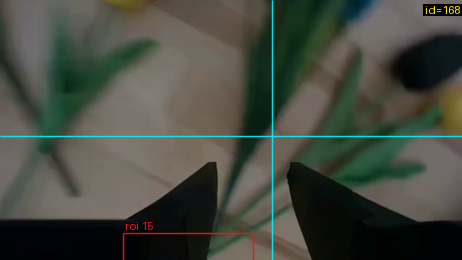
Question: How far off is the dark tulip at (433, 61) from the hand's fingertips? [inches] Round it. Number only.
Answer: 6

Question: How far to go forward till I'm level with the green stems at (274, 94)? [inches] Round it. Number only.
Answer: 3

